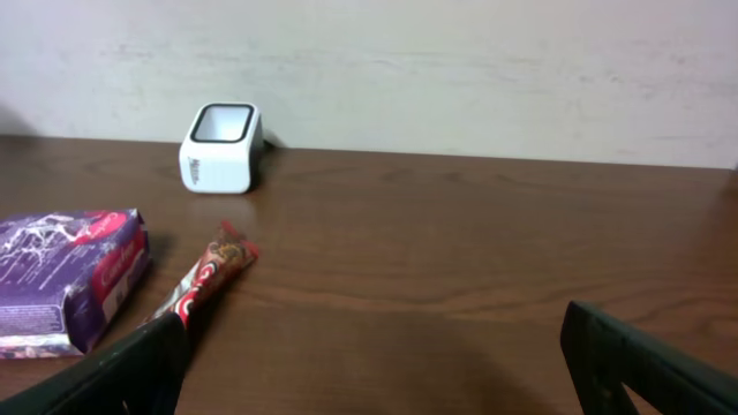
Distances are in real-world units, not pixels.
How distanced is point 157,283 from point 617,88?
0.642 m

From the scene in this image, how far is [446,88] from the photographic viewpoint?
556mm

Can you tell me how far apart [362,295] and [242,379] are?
0.119 meters

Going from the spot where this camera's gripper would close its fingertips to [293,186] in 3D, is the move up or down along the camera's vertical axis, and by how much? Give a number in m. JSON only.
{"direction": "up", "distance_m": 0.062}

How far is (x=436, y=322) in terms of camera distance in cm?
31.0

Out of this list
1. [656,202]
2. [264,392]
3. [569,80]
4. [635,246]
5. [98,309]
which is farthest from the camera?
[569,80]

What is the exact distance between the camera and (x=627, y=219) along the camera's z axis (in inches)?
17.90

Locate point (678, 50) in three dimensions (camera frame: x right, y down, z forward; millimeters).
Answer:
(433, -215, 512)

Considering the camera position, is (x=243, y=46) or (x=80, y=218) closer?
(x=80, y=218)

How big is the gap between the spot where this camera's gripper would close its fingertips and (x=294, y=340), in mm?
217

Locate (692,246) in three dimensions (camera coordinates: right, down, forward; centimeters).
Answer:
(36.2, 4.5, 41.1)

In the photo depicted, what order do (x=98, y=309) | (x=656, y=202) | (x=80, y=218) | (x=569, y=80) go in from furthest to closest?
1. (x=569, y=80)
2. (x=656, y=202)
3. (x=80, y=218)
4. (x=98, y=309)

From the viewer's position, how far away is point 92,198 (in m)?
0.470

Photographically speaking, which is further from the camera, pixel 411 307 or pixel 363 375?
pixel 411 307

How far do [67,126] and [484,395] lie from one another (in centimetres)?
74.8

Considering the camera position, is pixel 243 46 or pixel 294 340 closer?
pixel 294 340

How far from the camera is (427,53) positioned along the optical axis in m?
0.533

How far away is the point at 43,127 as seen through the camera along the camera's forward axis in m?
0.635

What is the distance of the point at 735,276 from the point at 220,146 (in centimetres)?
57.1

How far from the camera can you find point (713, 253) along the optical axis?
401mm

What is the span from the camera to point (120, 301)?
30.9 cm

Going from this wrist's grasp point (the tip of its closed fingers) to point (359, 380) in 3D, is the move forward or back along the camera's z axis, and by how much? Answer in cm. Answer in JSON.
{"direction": "forward", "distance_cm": 16.9}

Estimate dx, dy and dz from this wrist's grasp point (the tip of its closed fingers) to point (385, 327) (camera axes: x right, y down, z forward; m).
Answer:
(0.017, 0.064, 0.209)

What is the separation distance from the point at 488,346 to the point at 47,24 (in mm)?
729

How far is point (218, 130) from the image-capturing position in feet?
1.598

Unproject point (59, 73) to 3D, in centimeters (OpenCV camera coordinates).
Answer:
(-48.4, -21.0, 58.5)

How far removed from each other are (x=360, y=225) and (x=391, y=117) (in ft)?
0.746
